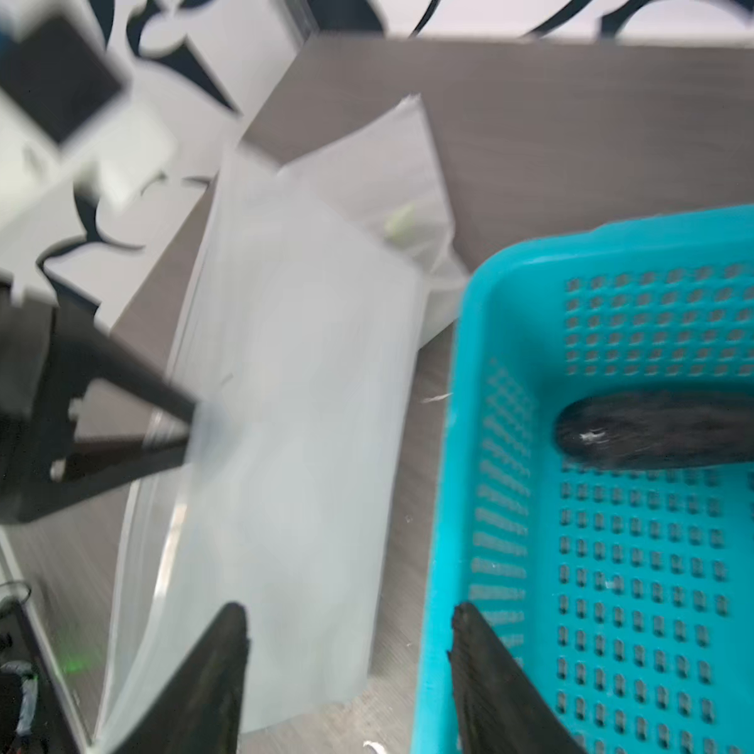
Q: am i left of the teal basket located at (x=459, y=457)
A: yes
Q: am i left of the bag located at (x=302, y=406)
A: no
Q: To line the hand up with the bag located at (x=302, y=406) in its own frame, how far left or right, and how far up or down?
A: left 1.2 inches, then down 0.8 inches
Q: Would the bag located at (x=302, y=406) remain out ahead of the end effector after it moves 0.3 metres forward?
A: no
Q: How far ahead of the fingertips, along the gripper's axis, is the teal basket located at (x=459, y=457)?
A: 3.6 inches
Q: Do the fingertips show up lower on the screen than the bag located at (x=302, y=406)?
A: yes
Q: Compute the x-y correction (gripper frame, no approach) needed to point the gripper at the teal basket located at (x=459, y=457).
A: right 1.7 inches, then down 1.0 inches
